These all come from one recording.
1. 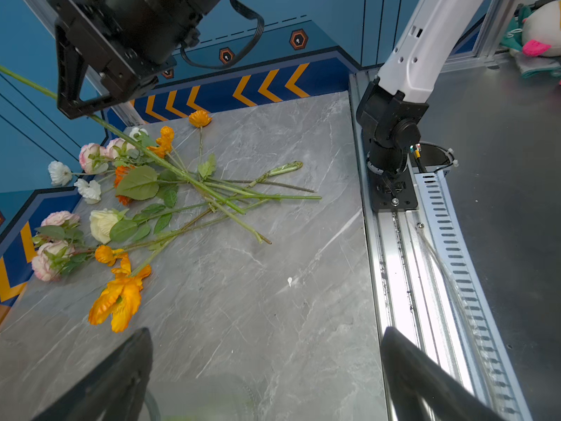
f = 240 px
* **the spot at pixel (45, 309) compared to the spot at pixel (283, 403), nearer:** the spot at pixel (283, 403)
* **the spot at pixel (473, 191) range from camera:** 40.5 cm
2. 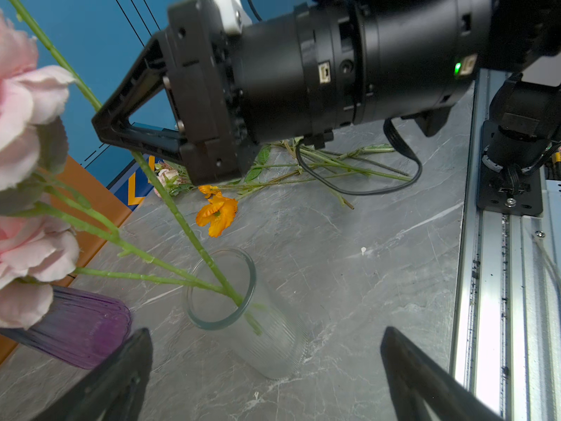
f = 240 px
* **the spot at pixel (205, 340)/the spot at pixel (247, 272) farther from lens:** the spot at pixel (205, 340)
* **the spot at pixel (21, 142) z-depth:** 8.1 cm
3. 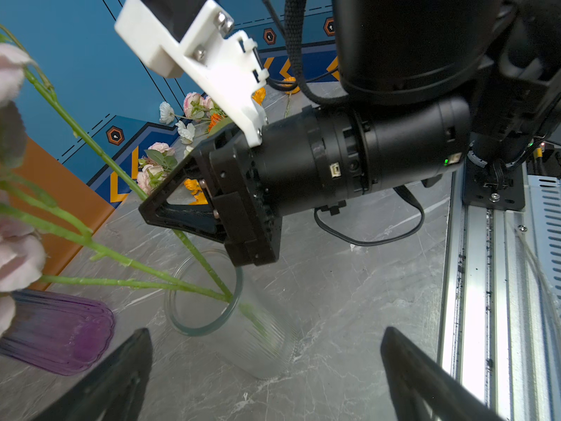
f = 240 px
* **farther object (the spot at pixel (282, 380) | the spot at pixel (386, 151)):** the spot at pixel (282, 380)
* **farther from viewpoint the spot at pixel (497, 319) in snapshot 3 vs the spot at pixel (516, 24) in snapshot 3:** the spot at pixel (497, 319) in snapshot 3
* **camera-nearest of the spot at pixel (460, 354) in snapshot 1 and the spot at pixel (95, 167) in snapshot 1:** the spot at pixel (460, 354) in snapshot 1
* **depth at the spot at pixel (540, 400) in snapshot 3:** 25.6 cm
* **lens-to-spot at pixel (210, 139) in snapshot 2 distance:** 9.8 cm
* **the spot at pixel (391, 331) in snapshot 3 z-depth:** 9.4 cm
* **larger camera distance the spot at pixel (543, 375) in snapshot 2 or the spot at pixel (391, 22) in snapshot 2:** the spot at pixel (543, 375) in snapshot 2
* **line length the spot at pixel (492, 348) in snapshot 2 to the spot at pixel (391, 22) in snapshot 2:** 35.3 cm
